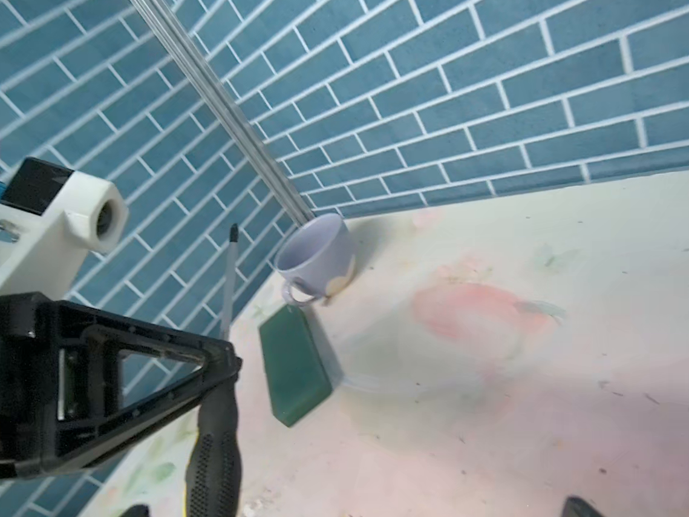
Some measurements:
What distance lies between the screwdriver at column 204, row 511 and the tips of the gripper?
Around 100 millimeters.
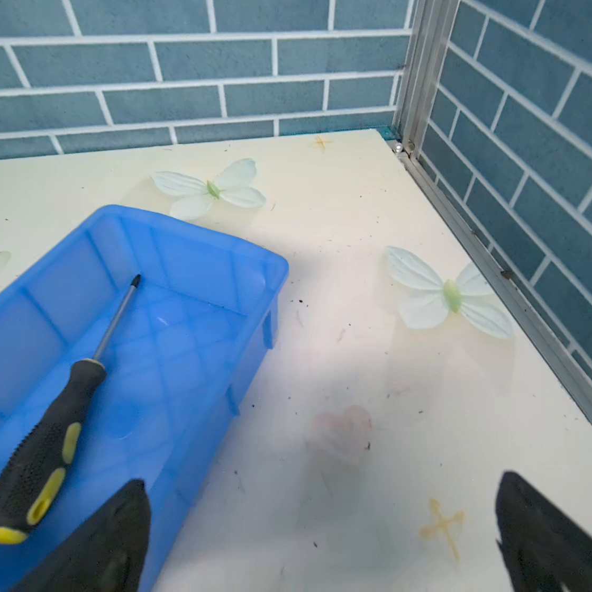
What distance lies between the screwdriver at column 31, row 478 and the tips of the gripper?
Around 155 millimeters.
